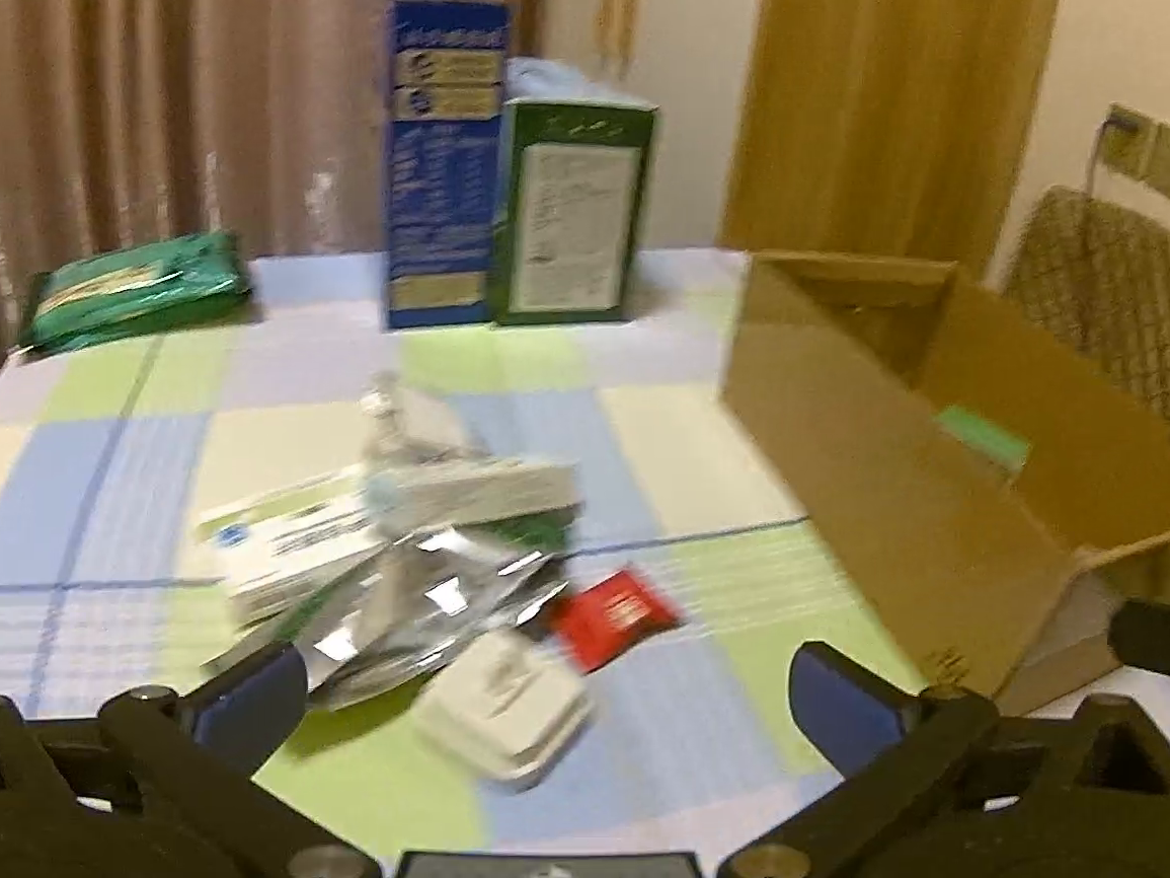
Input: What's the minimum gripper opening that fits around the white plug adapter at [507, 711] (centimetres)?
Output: 6.3
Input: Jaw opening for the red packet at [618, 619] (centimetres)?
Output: 3.9
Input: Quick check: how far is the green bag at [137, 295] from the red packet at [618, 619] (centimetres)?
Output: 48.0
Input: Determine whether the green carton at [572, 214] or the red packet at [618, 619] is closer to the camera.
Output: red packet
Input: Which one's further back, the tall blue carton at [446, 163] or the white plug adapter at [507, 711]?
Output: tall blue carton
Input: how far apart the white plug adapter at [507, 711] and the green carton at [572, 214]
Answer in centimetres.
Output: 42.6
